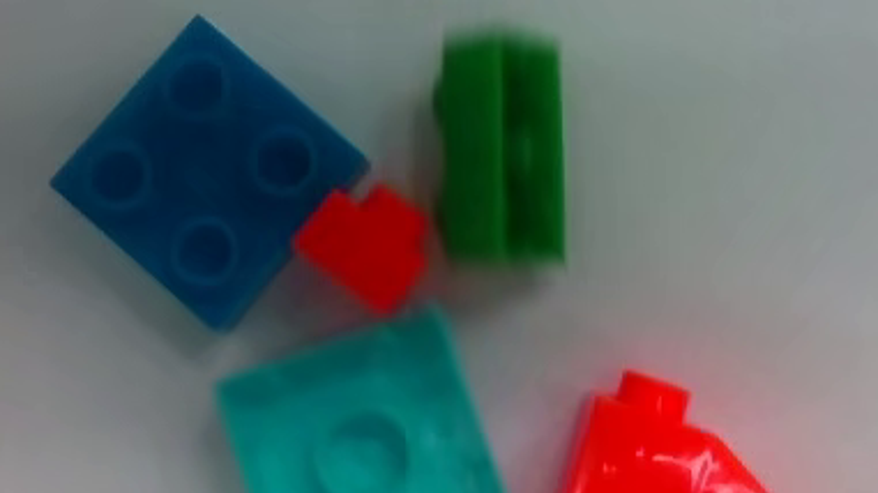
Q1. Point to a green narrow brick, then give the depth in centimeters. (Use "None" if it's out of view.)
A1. (501, 148), 18.2 cm

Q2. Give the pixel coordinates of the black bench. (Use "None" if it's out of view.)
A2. None

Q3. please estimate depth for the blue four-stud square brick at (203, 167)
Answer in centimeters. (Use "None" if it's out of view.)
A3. 18.7

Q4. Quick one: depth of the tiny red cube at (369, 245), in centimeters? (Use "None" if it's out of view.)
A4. 18.2

